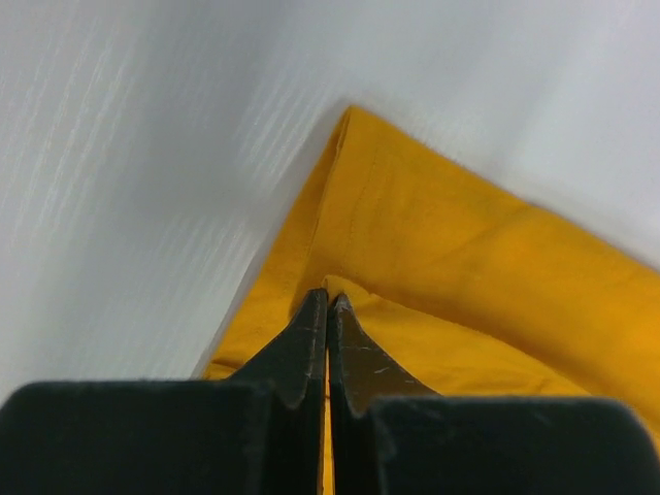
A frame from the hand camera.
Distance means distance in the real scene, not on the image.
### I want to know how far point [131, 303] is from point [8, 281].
about 4.4 centimeters

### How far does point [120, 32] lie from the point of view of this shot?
about 14.4 centimeters

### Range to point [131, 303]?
about 17.9 centimeters

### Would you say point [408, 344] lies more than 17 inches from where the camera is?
no

